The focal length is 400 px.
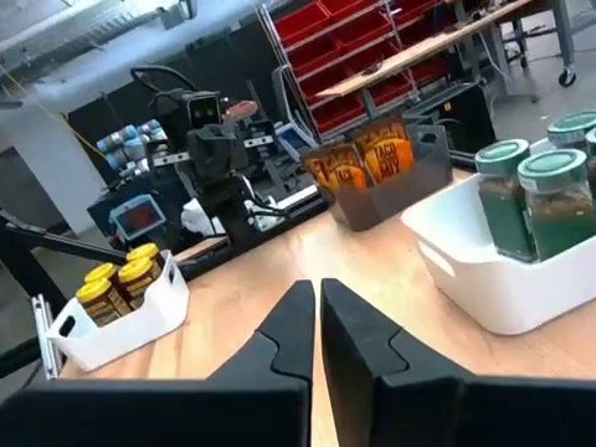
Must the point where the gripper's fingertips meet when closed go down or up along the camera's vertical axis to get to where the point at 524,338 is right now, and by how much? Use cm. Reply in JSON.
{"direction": "down", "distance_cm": 7.1}

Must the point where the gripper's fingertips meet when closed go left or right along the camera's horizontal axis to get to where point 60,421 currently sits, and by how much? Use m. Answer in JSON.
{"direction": "left", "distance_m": 0.025}

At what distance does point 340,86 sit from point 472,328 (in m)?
3.454

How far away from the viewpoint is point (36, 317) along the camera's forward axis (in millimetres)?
662

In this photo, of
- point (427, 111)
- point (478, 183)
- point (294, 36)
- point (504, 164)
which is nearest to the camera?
point (504, 164)

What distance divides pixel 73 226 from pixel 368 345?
5431mm

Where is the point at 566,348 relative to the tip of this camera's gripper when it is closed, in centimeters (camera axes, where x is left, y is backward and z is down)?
(-19.1, -19.1, 7.2)

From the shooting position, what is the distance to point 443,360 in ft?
0.217

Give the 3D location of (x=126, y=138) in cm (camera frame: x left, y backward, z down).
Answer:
(115.7, -264.0, -57.2)

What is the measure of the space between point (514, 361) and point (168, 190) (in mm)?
2881

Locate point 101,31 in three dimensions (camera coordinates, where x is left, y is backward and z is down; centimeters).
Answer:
(217.6, -430.9, -212.3)

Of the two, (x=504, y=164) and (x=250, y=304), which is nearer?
(x=504, y=164)

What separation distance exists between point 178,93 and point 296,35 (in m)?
3.761

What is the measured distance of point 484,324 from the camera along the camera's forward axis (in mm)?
340

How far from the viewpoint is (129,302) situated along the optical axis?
59.8 cm

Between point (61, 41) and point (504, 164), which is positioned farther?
point (61, 41)

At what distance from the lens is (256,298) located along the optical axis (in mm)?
565

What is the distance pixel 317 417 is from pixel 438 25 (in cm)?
458.6

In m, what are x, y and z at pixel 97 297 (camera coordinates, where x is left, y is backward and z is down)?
(0.284, -0.552, 0.105)

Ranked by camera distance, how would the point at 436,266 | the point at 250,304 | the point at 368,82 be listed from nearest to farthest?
the point at 436,266, the point at 250,304, the point at 368,82

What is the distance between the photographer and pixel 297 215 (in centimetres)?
74.2

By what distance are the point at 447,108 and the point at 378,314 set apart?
8.369ft

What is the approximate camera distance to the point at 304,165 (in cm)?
67.3

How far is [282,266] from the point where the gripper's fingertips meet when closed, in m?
0.516

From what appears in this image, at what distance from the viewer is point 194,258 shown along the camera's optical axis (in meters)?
0.778

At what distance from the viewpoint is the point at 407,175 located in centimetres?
59.6
